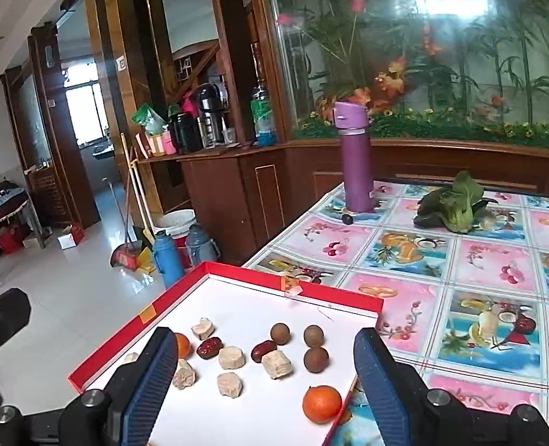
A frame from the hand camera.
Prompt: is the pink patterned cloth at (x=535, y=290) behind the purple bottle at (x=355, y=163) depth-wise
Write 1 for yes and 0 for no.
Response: 0

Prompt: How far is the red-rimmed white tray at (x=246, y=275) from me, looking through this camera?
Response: 44.3 centimetres.

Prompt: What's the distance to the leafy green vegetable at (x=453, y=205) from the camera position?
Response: 49.3 centimetres.

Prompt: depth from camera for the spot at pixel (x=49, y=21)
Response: 246.2 centimetres.

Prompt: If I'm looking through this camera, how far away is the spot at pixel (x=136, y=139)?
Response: 198.4 centimetres.

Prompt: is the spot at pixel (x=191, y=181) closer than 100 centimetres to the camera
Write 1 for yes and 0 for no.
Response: 0

